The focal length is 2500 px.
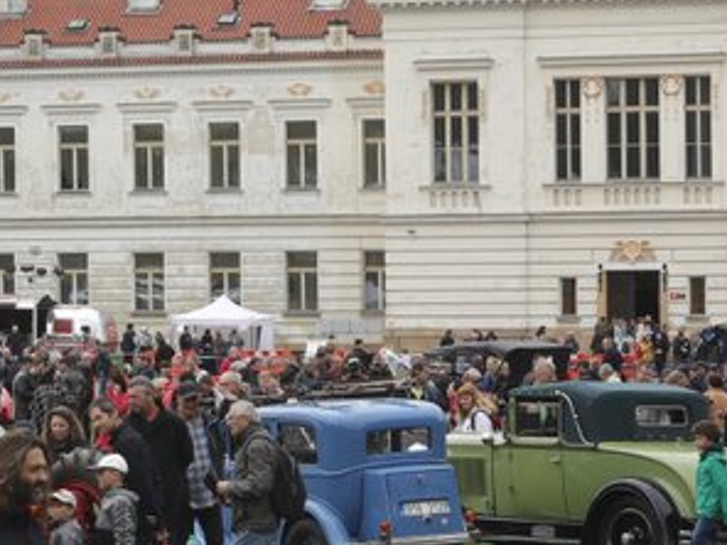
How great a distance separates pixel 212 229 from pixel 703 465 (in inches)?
1850

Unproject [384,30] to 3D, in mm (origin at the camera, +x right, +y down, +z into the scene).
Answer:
(529, -6306, 65659)

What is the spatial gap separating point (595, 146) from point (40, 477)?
54.0 meters

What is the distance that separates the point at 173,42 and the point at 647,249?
15093 millimetres

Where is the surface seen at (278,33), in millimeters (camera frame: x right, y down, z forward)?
(-2375, -6682, 70046)

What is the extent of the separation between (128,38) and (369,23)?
6.89 metres

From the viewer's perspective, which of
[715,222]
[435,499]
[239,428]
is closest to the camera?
[239,428]

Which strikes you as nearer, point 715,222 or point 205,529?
point 205,529

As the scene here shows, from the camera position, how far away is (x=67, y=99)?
7033 cm

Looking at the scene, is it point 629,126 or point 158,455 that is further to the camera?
point 629,126

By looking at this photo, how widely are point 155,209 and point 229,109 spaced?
3492mm

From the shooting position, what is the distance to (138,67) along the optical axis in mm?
69999

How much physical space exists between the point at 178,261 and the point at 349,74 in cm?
705

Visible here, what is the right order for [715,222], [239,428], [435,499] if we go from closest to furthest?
1. [239,428]
2. [435,499]
3. [715,222]

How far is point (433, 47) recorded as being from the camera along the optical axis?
212ft

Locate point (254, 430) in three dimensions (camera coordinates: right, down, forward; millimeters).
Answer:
(-787, 1141, 17994)

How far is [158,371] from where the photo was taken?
43699mm

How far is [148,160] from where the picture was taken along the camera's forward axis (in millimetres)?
70127

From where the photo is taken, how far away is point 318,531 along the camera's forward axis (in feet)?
72.6

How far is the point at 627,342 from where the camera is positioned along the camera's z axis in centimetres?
5689

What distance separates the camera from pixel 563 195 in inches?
2523

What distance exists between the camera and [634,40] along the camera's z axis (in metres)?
63.6

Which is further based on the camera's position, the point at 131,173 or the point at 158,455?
the point at 131,173
